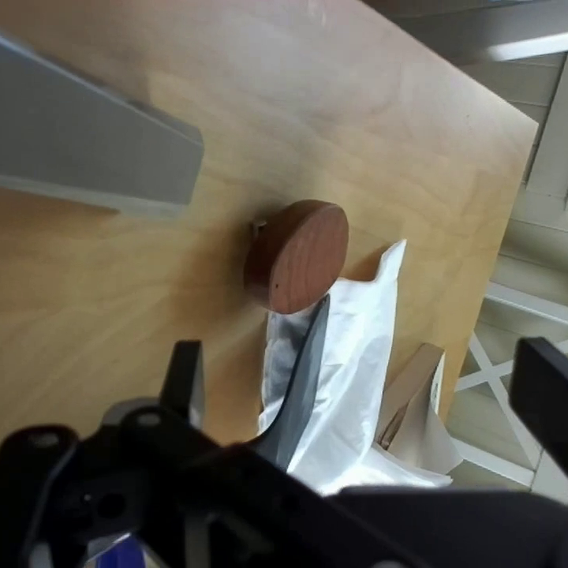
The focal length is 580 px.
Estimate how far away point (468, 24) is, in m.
0.507
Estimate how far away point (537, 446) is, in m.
1.152
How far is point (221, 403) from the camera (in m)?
0.316
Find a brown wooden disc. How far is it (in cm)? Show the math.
Position in the image: (296, 259)
Edge pixels: (267, 307), (328, 203)
Apparent size = sqrt((328 - 267)^2 + (307 - 203)^2) = 121 px
Physical size: about 6.0 cm
Distance = focal length * physical size / apparent size = 580 * 6.0 / 121 = 28.8 cm
